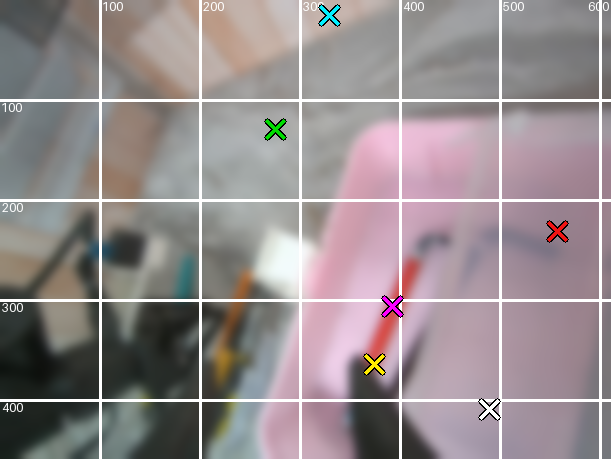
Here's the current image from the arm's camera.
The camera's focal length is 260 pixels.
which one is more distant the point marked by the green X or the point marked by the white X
the point marked by the green X

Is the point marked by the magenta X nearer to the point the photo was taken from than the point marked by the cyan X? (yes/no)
yes

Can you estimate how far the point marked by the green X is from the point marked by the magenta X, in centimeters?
30.0 centimetres

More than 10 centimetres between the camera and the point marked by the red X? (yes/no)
yes

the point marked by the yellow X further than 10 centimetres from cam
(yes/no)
yes

